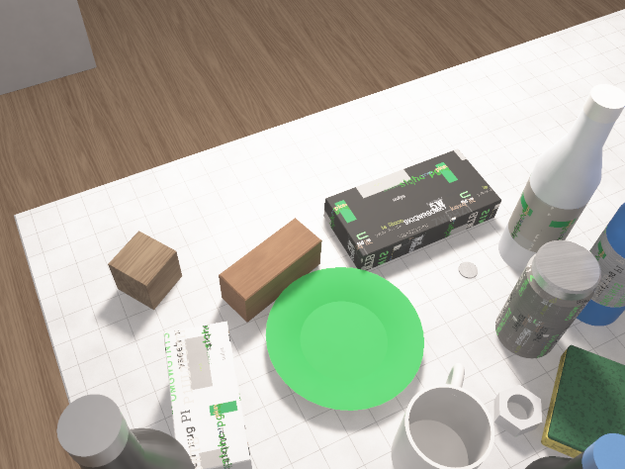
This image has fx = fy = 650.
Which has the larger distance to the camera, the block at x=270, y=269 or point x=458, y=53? point x=458, y=53
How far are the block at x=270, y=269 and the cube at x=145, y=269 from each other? 12.6 cm
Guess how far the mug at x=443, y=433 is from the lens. 61.0 cm
